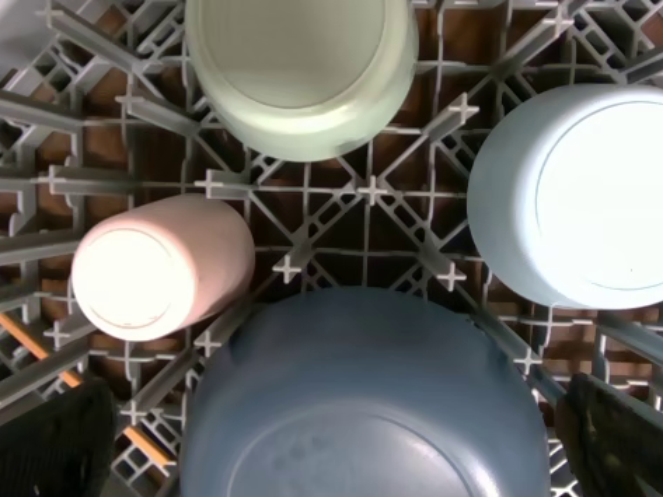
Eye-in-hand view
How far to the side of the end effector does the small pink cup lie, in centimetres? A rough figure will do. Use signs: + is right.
-7
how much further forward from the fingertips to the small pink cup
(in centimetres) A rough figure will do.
10
